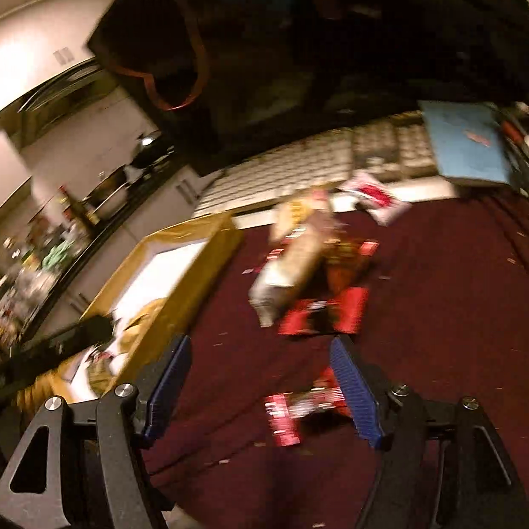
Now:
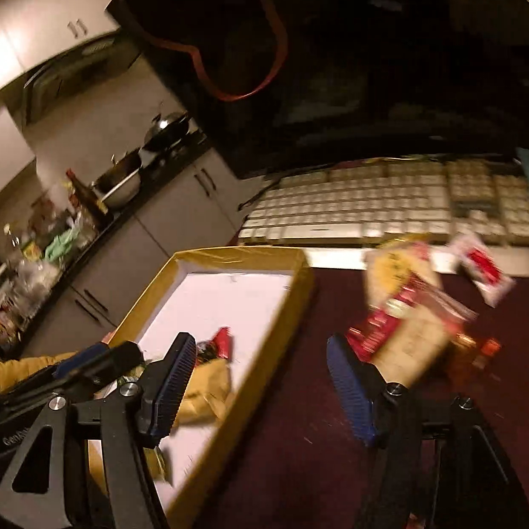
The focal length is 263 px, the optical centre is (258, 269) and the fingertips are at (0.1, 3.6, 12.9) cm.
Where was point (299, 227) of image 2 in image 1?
[234, 200]
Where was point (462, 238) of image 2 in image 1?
[356, 179]
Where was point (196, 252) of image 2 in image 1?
[158, 233]
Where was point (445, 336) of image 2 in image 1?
[319, 243]
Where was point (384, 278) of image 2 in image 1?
[286, 219]
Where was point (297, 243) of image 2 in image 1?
[230, 212]
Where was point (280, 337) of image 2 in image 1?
[205, 271]
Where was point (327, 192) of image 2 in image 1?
[258, 171]
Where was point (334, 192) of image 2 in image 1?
[262, 171]
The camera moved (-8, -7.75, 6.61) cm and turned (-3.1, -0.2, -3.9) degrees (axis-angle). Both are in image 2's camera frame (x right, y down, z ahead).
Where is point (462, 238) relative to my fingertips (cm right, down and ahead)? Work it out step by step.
In image 1: (356, 179)
Lens distortion: too large to triangulate
Depth by eye ≈ 19.7 cm
Right of the camera ≈ 19.8 cm
Down from the camera ≈ -3.1 cm
Offset = (right, down, depth) - fingertips = (19.8, -3.1, 19.7) - (0.1, 3.6, 12.9) = (19.7, -6.7, 6.8) cm
Is that point where the fingertips would close? no
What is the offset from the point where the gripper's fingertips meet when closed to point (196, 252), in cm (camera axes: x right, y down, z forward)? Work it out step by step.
In image 1: (158, 233)
Lens distortion: too large to triangulate
Depth by eye ≈ 37.4 cm
Right of the camera ≈ -9.1 cm
Down from the camera ≈ -2.5 cm
Offset = (right, down, depth) - fingertips = (-9.1, -2.5, 37.4) - (0.1, 3.6, 12.9) = (-9.2, -6.1, 24.5) cm
Is that point where the fingertips would close? no
